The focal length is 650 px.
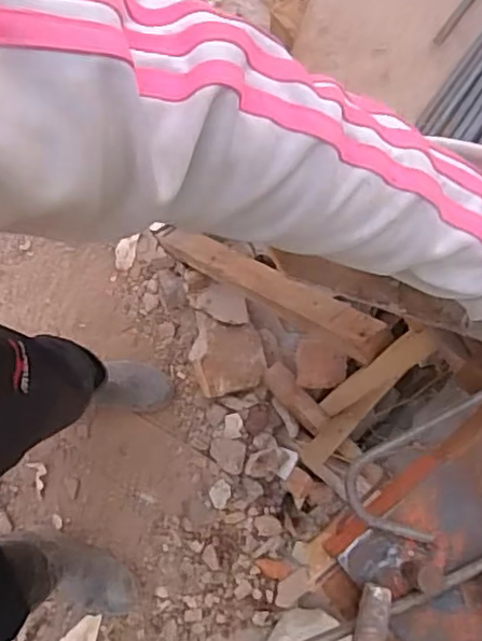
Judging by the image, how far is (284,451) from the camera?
1359 millimetres

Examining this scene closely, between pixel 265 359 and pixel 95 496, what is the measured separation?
1.510ft

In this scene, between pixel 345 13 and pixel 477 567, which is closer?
pixel 477 567

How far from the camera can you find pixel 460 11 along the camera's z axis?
47.8 cm

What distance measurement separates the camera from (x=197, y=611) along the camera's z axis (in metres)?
1.315

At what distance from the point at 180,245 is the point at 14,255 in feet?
1.236

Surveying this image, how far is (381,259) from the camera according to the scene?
13.09 inches

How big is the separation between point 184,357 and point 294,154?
117.9 centimetres

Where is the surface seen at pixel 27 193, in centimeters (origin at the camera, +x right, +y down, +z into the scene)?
(-7.4, -4.4, 22.5)

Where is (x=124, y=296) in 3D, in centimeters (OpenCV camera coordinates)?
(-26.5, -5.4, 148.2)

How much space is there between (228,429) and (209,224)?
111.2 centimetres

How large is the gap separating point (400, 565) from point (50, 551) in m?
0.963

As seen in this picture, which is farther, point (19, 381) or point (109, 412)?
point (109, 412)

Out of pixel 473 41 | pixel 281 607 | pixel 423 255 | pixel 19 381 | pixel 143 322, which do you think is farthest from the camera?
pixel 143 322

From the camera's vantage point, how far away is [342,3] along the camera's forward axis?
19.20 inches

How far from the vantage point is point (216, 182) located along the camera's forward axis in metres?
0.283

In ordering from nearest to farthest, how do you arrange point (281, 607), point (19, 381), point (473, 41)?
point (473, 41) → point (19, 381) → point (281, 607)

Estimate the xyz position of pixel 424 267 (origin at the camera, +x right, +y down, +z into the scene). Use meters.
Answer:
(0.095, -0.028, 0.340)

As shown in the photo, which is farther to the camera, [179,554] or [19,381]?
[179,554]

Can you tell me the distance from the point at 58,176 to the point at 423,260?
0.189 m

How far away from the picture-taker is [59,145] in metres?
0.224

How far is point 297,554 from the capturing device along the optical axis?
131.1 cm

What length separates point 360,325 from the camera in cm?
101.8
